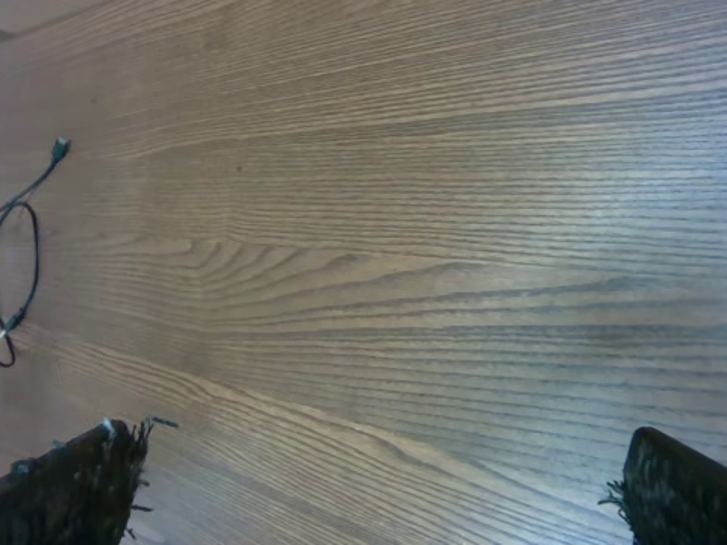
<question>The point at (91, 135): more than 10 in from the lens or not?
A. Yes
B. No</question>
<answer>A</answer>
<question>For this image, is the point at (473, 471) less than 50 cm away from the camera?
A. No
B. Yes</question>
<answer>B</answer>
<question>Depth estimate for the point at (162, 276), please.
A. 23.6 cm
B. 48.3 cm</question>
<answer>B</answer>
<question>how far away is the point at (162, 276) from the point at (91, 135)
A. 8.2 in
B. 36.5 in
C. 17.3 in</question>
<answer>A</answer>
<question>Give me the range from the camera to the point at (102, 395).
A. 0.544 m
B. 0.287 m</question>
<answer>A</answer>
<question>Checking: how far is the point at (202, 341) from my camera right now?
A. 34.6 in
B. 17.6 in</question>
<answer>B</answer>
